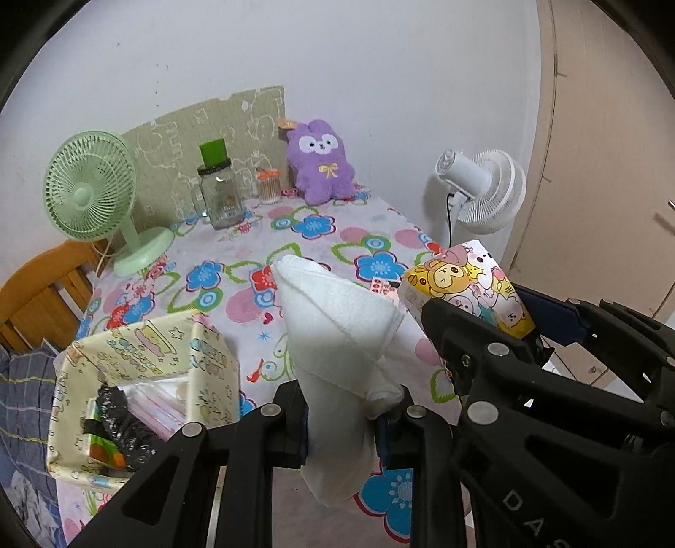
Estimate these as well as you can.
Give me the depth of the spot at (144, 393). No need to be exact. around 19 cm
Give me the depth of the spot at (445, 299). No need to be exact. around 10 cm
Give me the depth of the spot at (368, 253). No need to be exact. around 41 cm
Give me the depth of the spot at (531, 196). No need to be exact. around 90 cm
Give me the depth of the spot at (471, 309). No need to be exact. around 10 cm
